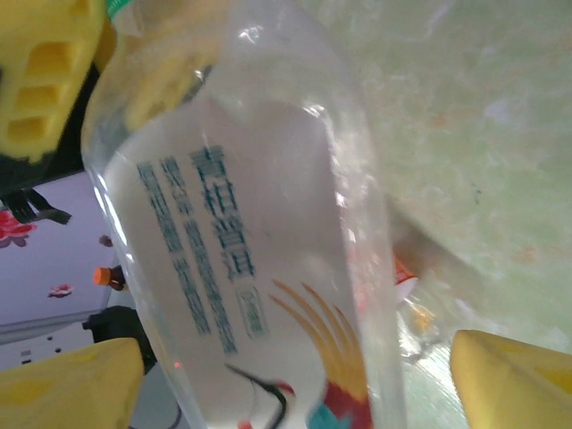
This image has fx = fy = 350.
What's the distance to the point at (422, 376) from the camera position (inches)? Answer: It's roughly 11.4in from the lens.
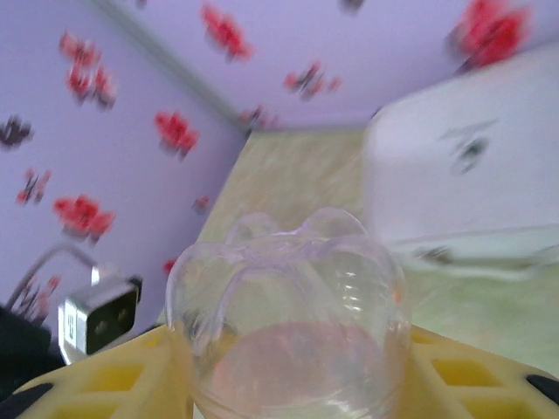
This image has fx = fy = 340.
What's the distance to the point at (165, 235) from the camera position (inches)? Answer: It's roughly 32.4in from the lens.
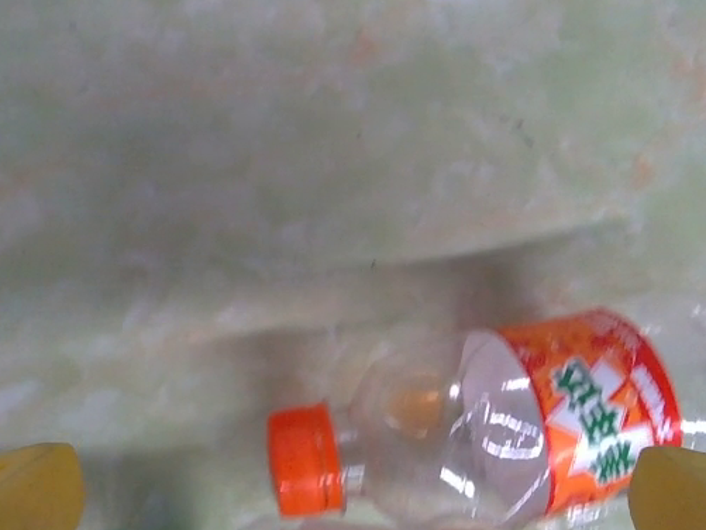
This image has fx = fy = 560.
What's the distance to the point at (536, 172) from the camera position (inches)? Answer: It's roughly 8.4in from the lens.
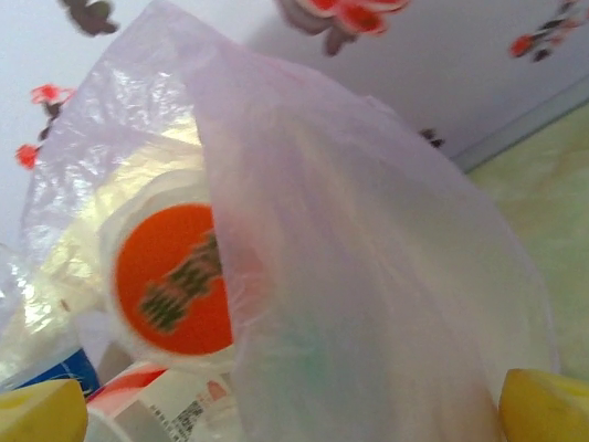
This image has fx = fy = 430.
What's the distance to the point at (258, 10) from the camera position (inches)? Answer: It's roughly 12.3in from the lens.
